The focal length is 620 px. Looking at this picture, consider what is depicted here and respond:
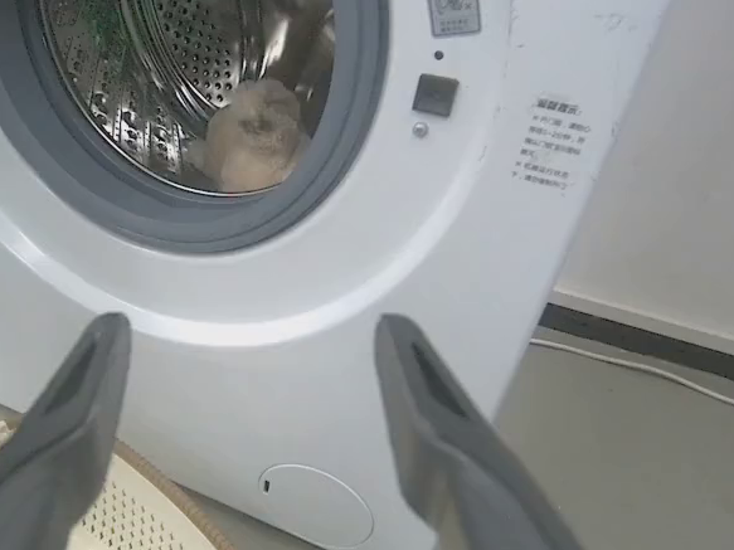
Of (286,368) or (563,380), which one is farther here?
(563,380)

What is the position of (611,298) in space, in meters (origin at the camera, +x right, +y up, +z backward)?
(0.349, -0.036, -0.990)

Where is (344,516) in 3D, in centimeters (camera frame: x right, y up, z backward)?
(-2.1, -22.4, -57.0)

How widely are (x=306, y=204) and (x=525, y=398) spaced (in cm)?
56.8

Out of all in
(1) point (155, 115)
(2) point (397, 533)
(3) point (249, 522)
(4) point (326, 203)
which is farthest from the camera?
(1) point (155, 115)

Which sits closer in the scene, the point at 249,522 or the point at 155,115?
the point at 249,522

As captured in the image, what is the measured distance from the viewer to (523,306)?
409mm

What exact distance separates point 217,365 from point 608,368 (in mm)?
670

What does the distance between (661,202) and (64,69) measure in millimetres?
758

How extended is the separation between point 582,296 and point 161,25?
717mm

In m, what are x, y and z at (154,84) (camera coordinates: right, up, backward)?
(-0.281, 0.255, -0.788)

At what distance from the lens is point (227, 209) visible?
495 mm

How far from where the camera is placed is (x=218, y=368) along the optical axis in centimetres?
51.6

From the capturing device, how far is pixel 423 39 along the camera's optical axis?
0.36m

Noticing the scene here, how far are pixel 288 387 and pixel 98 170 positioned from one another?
0.26m

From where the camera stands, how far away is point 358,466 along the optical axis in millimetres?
530

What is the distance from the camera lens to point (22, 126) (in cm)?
46.9

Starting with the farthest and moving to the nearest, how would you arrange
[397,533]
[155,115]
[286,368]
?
1. [155,115]
2. [397,533]
3. [286,368]

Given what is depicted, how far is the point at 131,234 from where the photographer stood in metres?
0.49

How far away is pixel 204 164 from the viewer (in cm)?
70.3

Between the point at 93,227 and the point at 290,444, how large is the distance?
0.26 m

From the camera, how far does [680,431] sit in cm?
89.9

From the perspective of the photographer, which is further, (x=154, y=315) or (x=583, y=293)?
(x=583, y=293)
